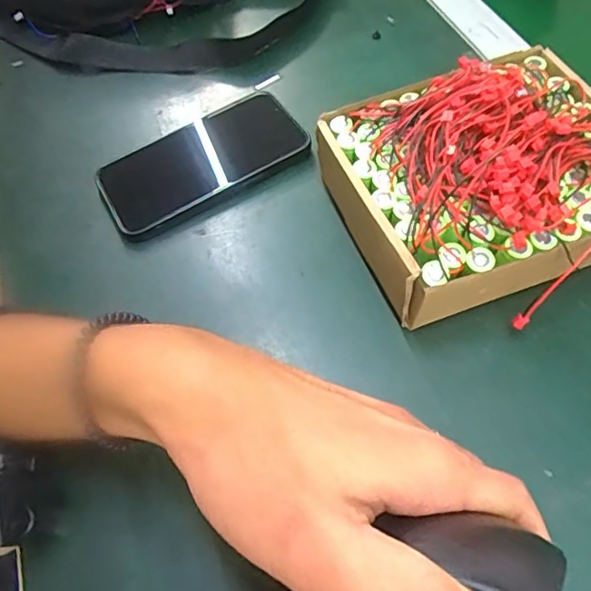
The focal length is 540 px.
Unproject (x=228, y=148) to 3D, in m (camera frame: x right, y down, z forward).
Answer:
(-0.050, -0.110, 0.389)

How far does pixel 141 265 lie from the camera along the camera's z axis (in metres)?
0.350

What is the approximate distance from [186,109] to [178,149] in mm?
56

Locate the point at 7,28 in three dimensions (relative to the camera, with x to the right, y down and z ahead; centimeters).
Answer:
(-27.2, -25.2, 47.7)

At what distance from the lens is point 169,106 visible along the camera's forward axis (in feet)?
1.362

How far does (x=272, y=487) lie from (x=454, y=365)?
166 millimetres

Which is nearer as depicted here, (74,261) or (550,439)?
(550,439)

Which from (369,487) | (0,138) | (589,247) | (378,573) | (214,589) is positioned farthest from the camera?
(0,138)

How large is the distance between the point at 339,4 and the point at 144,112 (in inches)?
7.82

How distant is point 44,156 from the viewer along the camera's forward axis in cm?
39.1

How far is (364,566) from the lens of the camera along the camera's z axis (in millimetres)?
157

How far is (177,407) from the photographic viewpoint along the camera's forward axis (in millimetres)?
186

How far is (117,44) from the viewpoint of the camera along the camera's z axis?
438 millimetres

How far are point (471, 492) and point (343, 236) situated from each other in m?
0.183

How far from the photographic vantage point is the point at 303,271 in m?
0.335

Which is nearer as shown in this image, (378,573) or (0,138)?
(378,573)

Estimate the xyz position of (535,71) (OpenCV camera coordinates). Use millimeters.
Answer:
(153, -144, 338)

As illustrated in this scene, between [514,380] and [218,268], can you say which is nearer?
[514,380]

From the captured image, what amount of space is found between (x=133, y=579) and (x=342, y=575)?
0.485ft

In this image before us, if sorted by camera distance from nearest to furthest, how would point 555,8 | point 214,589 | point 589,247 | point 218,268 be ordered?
point 214,589
point 589,247
point 218,268
point 555,8

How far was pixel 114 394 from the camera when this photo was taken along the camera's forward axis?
7.56 inches

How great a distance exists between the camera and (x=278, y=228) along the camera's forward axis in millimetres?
351

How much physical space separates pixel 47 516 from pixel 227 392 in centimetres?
15.2
